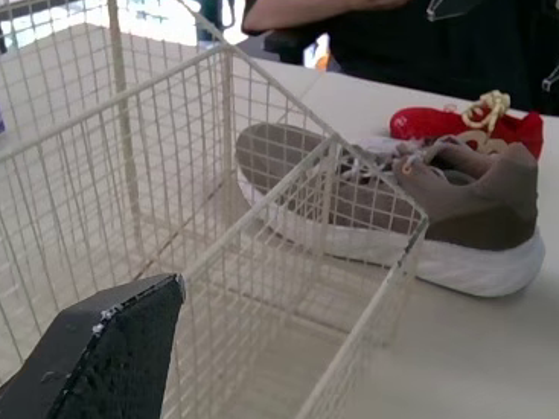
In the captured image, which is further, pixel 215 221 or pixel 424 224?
pixel 215 221

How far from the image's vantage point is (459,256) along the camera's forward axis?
1.438 feet

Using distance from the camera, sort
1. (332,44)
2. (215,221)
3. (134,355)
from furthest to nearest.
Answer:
(332,44), (215,221), (134,355)

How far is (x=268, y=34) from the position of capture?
1.16 metres

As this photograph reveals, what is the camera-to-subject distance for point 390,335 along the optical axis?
0.40 meters

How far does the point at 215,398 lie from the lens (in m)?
0.36

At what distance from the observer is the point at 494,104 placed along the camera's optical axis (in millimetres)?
603

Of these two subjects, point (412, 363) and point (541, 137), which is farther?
point (541, 137)

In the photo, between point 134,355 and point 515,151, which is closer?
point 134,355

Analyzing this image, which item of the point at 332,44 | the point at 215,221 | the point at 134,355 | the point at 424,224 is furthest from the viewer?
the point at 332,44

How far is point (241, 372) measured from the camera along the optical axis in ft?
1.26

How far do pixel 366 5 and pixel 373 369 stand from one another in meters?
0.87

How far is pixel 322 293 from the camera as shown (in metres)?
0.44

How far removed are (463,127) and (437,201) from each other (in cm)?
20.6

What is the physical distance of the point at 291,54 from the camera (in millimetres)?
1143

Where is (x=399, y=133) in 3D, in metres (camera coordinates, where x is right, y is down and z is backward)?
(0.130, -0.082, -0.644)

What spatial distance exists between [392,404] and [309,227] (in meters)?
0.14

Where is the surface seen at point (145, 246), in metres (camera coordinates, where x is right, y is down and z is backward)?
(-0.102, 0.029, -0.472)

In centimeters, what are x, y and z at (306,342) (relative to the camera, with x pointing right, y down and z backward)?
(1.9, 9.0, -40.5)

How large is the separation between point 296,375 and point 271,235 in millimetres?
124

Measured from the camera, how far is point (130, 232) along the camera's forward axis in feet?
1.57

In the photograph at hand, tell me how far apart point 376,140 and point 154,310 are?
1.711ft

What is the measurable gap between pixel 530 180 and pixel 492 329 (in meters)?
0.11
